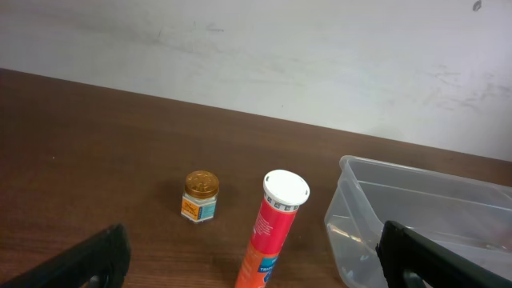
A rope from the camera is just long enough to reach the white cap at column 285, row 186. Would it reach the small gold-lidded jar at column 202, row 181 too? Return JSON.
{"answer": "no"}
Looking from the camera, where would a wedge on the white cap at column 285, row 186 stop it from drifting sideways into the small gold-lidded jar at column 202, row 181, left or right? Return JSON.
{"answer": "left"}
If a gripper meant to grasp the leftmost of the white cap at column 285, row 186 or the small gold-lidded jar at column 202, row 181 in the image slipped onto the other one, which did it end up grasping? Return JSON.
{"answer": "the white cap"}
